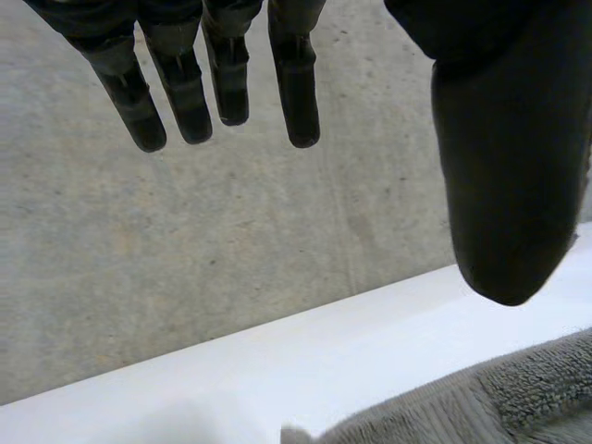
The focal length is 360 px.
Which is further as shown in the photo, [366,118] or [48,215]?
[366,118]

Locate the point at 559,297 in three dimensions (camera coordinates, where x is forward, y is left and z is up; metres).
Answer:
(0.432, -0.315, -0.087)

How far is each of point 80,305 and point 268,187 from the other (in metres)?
0.28

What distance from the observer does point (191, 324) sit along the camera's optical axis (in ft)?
1.54

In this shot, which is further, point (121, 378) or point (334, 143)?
point (334, 143)

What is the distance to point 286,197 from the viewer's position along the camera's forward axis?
21.19 inches

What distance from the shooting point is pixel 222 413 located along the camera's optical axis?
304mm

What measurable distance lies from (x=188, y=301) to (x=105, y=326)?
98mm

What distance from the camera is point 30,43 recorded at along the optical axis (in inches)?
16.60

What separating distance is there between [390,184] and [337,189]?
0.11 metres

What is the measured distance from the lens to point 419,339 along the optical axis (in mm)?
375

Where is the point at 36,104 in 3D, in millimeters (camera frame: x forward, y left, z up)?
(419, 303, 140)

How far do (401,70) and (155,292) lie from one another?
1.795 ft

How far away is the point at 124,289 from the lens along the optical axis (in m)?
0.44

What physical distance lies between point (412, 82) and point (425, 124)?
0.259ft

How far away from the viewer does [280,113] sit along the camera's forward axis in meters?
0.54

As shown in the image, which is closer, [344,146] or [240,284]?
[240,284]

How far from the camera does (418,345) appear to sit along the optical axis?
1.194 ft

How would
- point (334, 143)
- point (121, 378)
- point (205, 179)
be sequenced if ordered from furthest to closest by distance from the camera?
point (334, 143) > point (205, 179) > point (121, 378)

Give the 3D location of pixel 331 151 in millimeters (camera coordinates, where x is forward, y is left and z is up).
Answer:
(575, -55, 117)

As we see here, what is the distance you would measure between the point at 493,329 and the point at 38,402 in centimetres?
48.1

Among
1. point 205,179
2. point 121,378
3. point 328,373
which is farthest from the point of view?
point 205,179

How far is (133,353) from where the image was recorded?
44.1 centimetres
